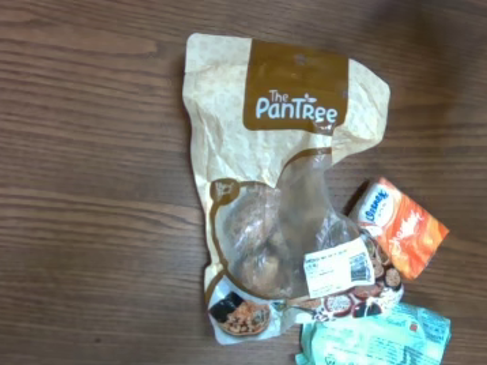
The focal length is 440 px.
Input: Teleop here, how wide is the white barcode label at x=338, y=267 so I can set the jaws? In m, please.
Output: Around 0.031 meters
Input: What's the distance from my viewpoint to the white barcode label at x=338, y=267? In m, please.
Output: Around 0.308 meters
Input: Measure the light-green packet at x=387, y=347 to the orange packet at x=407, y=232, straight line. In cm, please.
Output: Around 9.2 centimeters
